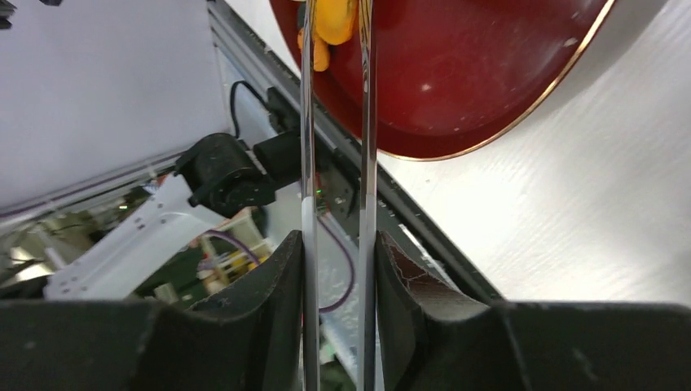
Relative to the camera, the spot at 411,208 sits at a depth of 34 cm.
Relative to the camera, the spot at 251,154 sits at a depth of 41 cm.
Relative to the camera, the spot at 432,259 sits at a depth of 34 cm.
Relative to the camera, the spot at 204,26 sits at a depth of 59 cm.
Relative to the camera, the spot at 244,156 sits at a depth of 39 cm.
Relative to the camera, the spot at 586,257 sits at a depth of 20 cm.
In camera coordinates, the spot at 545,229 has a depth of 22 cm.
